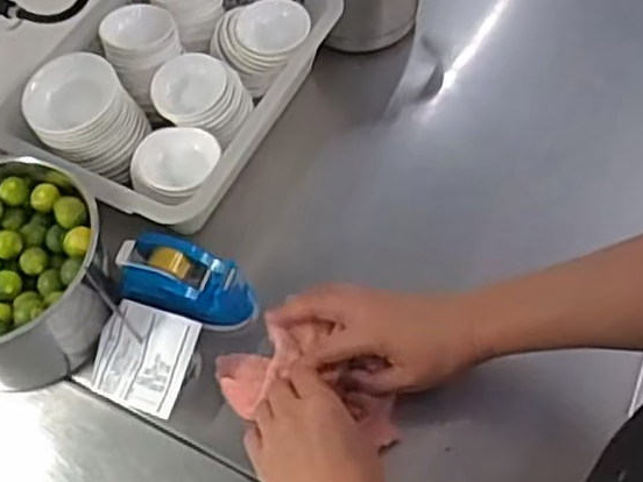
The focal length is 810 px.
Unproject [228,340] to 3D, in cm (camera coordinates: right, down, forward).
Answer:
(-8.2, 8.4, 71.4)

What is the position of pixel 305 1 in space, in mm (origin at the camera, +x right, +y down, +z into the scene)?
(-17, -246, 805)

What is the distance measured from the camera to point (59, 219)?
2.210 ft

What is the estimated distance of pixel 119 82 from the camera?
760 millimetres

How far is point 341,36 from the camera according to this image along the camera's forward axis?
0.84m

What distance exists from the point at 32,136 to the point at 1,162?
38mm

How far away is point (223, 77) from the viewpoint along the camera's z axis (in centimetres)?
76.1

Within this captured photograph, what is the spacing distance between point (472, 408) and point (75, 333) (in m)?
0.35

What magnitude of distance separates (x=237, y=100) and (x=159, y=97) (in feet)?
0.24

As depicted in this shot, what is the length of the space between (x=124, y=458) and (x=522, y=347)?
324mm

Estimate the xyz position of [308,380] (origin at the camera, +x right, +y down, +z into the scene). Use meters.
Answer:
(-0.011, 0.103, 0.628)

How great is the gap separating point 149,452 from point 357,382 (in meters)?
0.17

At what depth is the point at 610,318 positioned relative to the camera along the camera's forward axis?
1.860ft

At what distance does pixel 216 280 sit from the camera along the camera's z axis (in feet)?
2.27

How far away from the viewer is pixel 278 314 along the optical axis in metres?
0.69

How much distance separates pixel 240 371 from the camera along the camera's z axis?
690 mm

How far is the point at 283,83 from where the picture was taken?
2.576 ft
